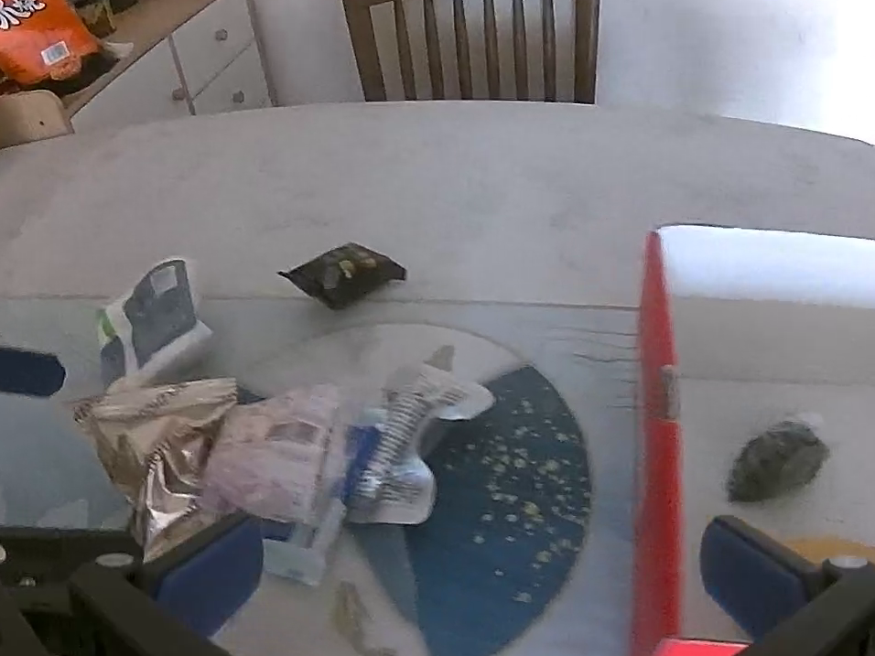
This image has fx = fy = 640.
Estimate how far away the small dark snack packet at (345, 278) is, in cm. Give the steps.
Actual size ≈ 4.1 cm
Edges: (331, 248), (356, 302)
Apparent size = √((356 - 331)² + (302 - 248)²) = 60 px
Distance from the camera = focal length × actual size / apparent size = 640 × 4.1 / 60 = 43.7 cm
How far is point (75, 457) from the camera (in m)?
0.354
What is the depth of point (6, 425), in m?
0.370
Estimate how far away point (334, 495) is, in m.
0.295
